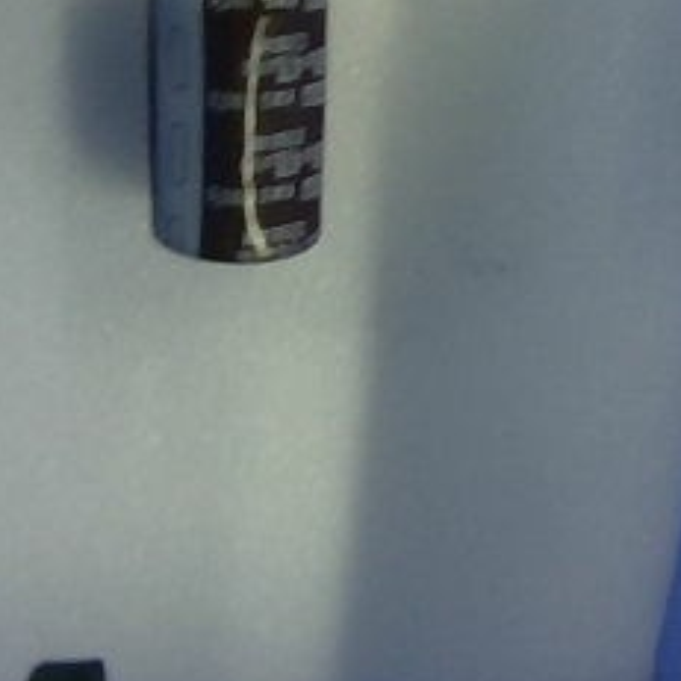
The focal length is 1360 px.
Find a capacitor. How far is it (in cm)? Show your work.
Location: (240, 1)
Endpoints: (151, 100), (322, 100)
Size in pixels = 322 - 151 = 171 px
Actual size ≈ 2.9 cm
Depth = focal length * actual size / size in pixels = 1360 * 2.9 / 171 = 23.1 cm
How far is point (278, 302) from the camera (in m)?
0.28
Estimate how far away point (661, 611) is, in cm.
32.0
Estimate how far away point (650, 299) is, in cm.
29.3
